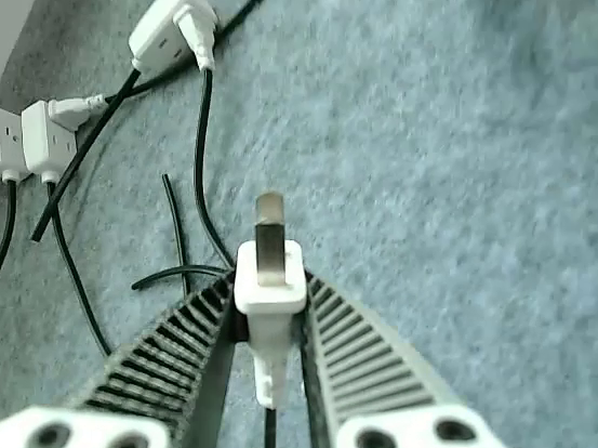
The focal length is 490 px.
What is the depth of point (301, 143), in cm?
23.7
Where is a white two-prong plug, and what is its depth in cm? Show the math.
Position in the image: (269, 267)
Endpoints: (235, 300), (305, 300)
Apparent size = 305 - 235 = 70 px
Physical size ~ 1.6 cm
Depth = focal length * physical size / apparent size = 490 * 1.6 / 70 = 11.2 cm
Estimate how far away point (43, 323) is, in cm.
30.3
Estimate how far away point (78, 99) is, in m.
0.320
